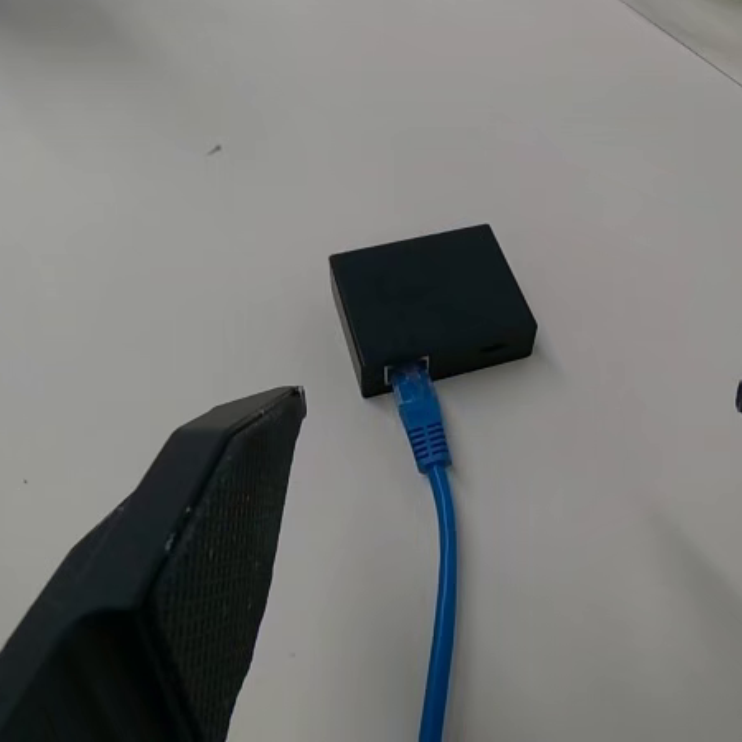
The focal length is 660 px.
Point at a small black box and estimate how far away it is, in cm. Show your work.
Pixel: (436, 297)
Endpoints: (344, 328), (516, 284)
Size in the image = sqrt((516 - 344)^2 + (328 - 284)^2) = 178 px
True size: about 5.1 cm
Depth = focal length * true size / size in the image = 660 * 5.1 / 178 = 18.9 cm
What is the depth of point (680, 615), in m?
0.147
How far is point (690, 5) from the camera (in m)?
0.356
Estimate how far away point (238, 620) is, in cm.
7.3
